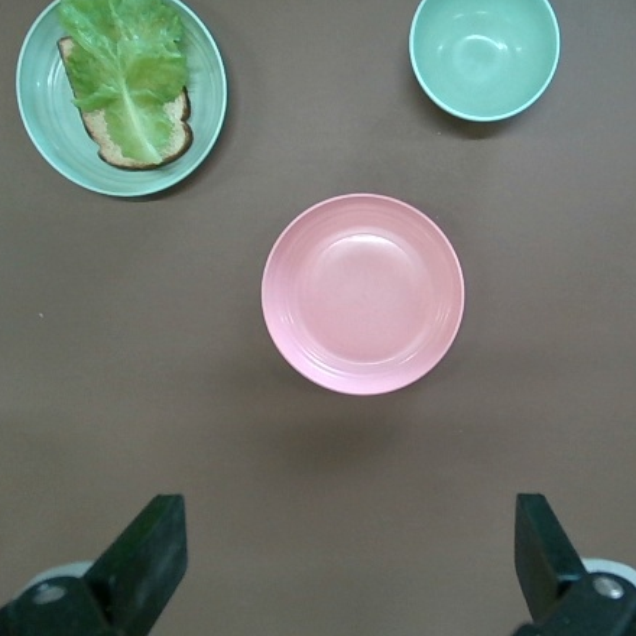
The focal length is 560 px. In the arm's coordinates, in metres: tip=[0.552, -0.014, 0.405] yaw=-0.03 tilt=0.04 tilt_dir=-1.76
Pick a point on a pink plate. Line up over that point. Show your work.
Pink plate: pixel (364, 294)
Going straight down, the gripper lands at: (380, 305)
Error right in the image ~ -0.015 m
Error up in the image ~ 0.012 m
Image right, in the arm's axes = (cos(yaw), sin(yaw)) = (cos(-0.03), sin(-0.03)) = (1.000, -0.030)
Image up, in the arm's axes = (-sin(yaw), cos(yaw)) = (0.030, 1.000)
Move = error right * image right + error up * image up = -0.015 * (1.000, -0.030) + 0.012 * (0.030, 1.000) = (-0.015, 0.012) m
Goal = tip + move = (0.552, -0.014) + (-0.015, 0.012) = (0.537, -0.002) m
Length of the move = sqrt((-0.015)**2 + 0.012**2) = 0.019 m
Lined up before the move (within 0.02 m)? 0.019 < 0.02, so yes
